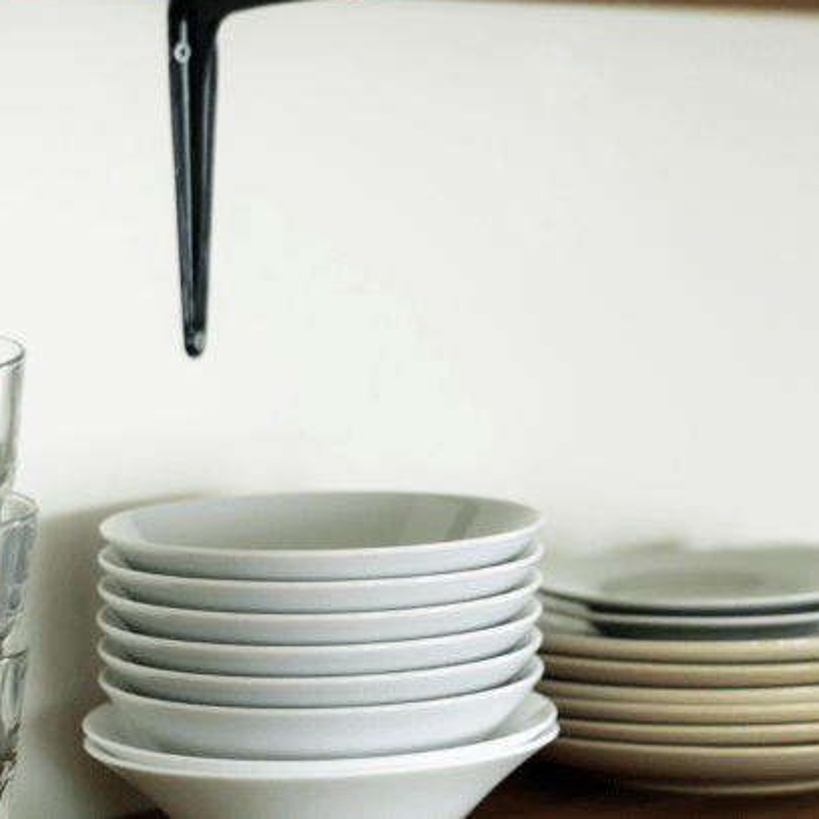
- How far is the white ceramic dish at (155, 757) from where the picture was taken?
[A] 5 feet [B] 10 feet
- [A] 5 feet
